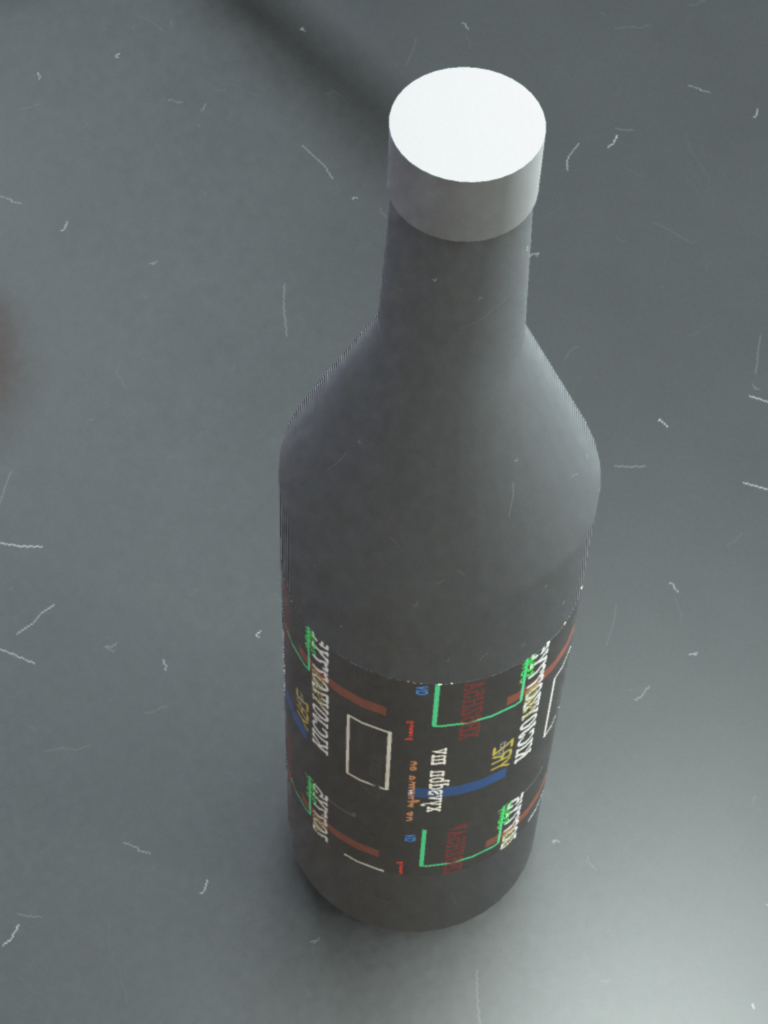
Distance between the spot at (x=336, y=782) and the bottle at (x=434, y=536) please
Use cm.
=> 12.3
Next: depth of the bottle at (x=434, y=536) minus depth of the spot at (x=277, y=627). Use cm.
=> -22.2
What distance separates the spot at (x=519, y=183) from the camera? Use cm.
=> 41.1
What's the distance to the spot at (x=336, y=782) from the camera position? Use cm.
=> 57.9
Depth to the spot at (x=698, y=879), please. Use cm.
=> 65.4
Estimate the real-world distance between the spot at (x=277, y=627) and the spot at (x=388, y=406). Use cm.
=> 24.5
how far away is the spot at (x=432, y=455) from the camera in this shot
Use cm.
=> 46.7
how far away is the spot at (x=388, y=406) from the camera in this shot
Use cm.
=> 46.5
